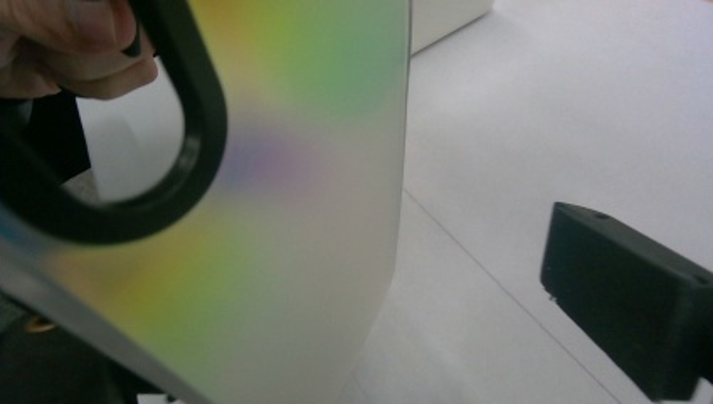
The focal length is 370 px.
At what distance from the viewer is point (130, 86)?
0.15m

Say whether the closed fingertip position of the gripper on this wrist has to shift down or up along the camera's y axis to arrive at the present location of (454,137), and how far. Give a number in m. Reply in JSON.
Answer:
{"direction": "up", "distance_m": 0.054}

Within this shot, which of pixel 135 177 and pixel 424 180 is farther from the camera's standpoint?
pixel 135 177

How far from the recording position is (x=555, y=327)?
18.2 centimetres

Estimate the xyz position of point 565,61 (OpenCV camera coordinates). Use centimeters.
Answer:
(16.8, -11.2, 29.0)

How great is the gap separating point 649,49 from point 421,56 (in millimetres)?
175

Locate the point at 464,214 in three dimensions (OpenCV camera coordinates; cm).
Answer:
(6.8, 0.8, 22.9)

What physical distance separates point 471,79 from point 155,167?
27.8 cm

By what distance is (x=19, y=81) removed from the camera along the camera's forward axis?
15.1 centimetres

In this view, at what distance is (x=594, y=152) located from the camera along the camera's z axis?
0.24m

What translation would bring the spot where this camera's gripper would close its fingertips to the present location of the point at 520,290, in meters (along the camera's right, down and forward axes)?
(0.080, 0.041, 0.084)

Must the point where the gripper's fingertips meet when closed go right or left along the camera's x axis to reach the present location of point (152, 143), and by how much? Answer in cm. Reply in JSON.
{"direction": "left", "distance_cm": 19.6}

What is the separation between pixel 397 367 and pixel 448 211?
0.10 meters

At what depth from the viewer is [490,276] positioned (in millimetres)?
204

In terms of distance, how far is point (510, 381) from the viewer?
0.17 m

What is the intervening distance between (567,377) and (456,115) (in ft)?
0.61

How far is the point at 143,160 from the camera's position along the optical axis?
323mm

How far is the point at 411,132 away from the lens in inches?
10.98

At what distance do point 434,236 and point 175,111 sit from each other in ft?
0.93

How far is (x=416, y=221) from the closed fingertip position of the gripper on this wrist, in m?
0.12

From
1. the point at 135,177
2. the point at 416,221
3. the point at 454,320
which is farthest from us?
the point at 135,177

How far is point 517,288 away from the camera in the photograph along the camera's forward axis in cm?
19.7

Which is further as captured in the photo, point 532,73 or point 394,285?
point 532,73

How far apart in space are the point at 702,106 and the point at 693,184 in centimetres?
6.8

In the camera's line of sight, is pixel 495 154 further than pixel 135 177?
No

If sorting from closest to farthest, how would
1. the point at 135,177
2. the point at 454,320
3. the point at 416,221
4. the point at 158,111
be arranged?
the point at 454,320 → the point at 416,221 → the point at 135,177 → the point at 158,111

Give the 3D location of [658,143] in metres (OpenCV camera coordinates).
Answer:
(0.192, -0.037, 0.230)
